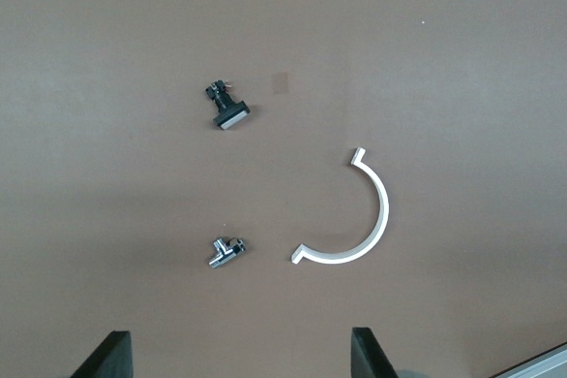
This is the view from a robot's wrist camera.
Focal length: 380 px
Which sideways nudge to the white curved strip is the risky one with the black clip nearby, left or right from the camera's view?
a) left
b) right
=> a
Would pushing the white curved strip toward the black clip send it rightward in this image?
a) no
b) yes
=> a
